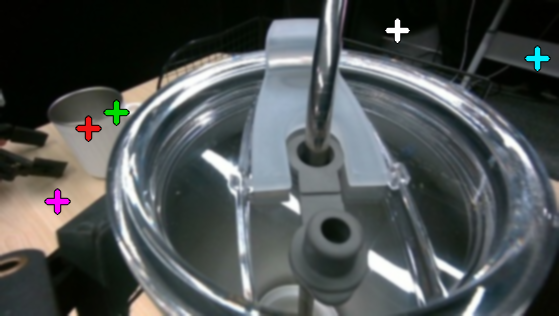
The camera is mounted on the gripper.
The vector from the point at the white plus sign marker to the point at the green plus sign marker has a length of 2.314 m.
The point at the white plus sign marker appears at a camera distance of 2.173 m.
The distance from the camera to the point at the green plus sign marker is 0.358 m.
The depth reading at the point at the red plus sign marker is 0.341 m.
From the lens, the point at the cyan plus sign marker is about 1.503 m away.
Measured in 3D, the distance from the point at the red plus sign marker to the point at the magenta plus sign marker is 0.117 m.
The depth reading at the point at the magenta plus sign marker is 0.373 m.
